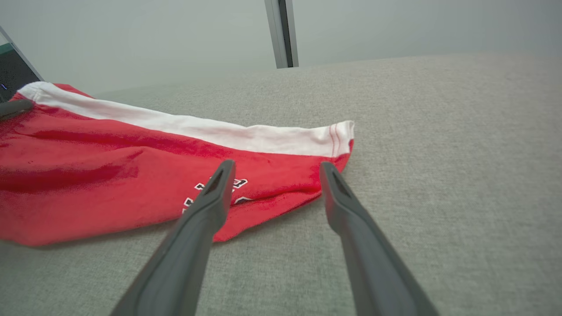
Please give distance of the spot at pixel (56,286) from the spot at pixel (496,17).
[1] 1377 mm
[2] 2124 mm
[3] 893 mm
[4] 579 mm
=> [3]
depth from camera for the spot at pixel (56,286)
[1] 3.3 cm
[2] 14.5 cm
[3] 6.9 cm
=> [2]
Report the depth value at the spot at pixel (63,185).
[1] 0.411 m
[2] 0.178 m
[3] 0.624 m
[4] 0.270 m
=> [2]
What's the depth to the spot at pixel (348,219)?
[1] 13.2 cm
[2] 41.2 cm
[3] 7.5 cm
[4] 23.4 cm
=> [3]
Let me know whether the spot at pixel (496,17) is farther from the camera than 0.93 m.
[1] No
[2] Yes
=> [1]
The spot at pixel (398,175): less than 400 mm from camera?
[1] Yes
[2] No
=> [1]
